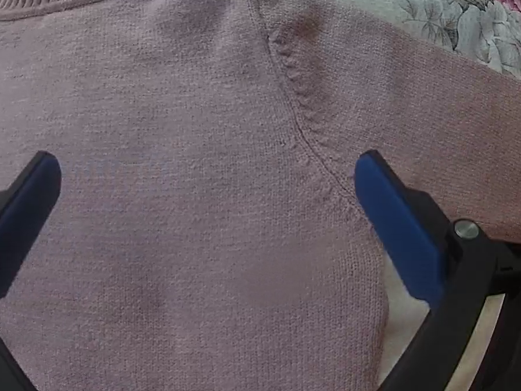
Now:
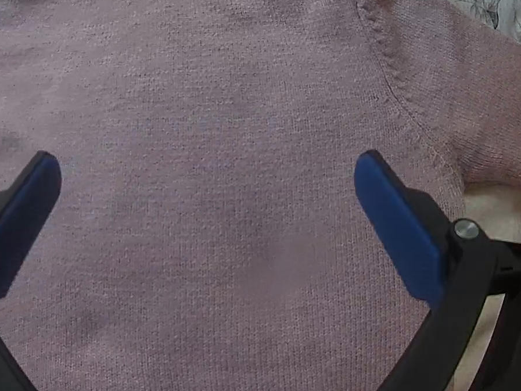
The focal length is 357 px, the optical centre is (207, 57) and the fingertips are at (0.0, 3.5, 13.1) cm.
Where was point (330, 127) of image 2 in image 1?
[226, 175]
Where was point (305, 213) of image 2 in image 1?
[195, 263]
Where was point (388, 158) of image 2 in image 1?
[291, 210]
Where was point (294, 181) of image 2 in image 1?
[185, 230]
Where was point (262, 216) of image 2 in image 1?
[152, 262]
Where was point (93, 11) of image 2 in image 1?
[16, 53]
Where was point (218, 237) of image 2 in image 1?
[108, 278]
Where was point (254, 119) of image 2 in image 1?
[149, 165]
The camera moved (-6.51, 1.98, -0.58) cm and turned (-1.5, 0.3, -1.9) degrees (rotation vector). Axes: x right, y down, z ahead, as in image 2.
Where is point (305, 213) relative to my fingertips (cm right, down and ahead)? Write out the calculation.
Same point in image 1: (195, 263)
Lens distortion: too large to triangulate
Depth ≈ 17.5 cm
Right of the camera ≈ 5.3 cm
Down from the camera ≈ 8.5 cm
Offset = (right, down, depth) − fingertips = (5.3, 8.5, 17.5) − (0.0, 3.5, 13.1) = (5.3, 5.0, 4.4) cm
Between the fingers? no
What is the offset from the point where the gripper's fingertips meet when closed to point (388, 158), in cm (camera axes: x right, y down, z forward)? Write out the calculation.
Same point in image 1: (291, 210)
Lens distortion: too large to triangulate
Depth ≈ 18.5 cm
Right of the camera ≈ 10.7 cm
Down from the camera ≈ 6.0 cm
Offset = (right, down, depth) − fingertips = (10.7, 6.0, 18.5) − (0.0, 3.5, 13.1) = (10.7, 2.5, 5.4) cm
Between the fingers? no
